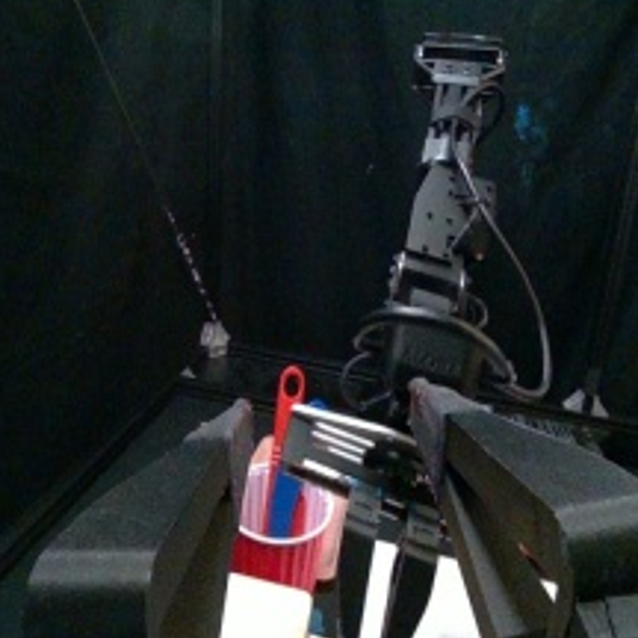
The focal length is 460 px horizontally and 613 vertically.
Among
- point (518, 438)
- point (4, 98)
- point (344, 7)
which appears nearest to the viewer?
point (518, 438)

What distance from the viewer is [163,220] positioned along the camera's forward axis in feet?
2.293

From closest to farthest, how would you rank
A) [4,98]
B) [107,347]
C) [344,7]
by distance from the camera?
[4,98], [107,347], [344,7]

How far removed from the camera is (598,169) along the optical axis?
756 mm

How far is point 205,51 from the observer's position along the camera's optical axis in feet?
2.526

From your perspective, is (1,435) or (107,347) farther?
(107,347)

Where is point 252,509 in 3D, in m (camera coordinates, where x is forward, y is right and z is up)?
(0.403, -0.059, -0.126)

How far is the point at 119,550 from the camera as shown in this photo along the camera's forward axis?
0.073 metres

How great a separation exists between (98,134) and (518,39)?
2.088 ft

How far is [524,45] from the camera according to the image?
0.742 m

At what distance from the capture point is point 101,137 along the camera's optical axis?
552 millimetres

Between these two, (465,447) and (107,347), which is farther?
(107,347)

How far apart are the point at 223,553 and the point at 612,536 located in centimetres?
8.4

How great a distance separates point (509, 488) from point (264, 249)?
2.648 ft

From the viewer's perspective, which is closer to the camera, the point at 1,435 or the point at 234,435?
the point at 234,435

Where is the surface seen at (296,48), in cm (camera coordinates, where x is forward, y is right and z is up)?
(79.7, -3.8, 34.7)

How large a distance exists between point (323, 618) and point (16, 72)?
0.479 meters

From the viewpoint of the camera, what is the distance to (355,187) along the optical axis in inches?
32.47

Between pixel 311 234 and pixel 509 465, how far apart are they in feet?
2.555

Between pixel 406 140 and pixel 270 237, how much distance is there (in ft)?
0.907

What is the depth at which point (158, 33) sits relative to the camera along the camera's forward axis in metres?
0.639

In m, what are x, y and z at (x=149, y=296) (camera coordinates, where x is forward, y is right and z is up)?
(0.678, -0.249, 0.024)

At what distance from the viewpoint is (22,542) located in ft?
1.505
